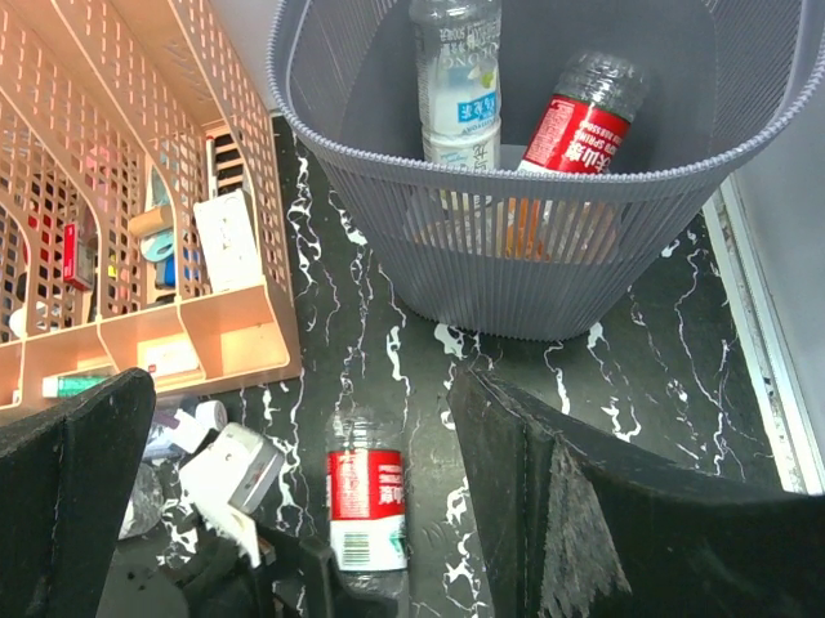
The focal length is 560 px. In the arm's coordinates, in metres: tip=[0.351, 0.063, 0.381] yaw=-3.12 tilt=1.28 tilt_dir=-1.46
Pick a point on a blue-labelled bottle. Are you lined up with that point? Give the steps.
Blue-labelled bottle: at (455, 89)
Where the gripper would land if lowered vertically: (436, 488)
Gap right in the picture ≈ 0.054 m
Gap up in the picture ≈ 0.266 m
Picture right, in the arm's axes = (cos(yaw), sin(yaw)) = (cos(-3.12), sin(-3.12)) = (-1.000, -0.022)
Picture up, in the arm's axes = (-sin(yaw), cos(yaw)) = (0.022, -1.000)
Move = gap right × picture right + gap up × picture up = 0.054 × (-1.000, -0.022) + 0.266 × (0.022, -1.000) = (-0.048, -0.267) m
Target = tip + move = (0.351, 0.063) + (-0.048, -0.267) = (0.303, -0.204) m
Distance to move = √((-0.048)² + (-0.267)²) = 0.271 m
Lined up (within 0.02 m)? 0.271 ≥ 0.02, so no
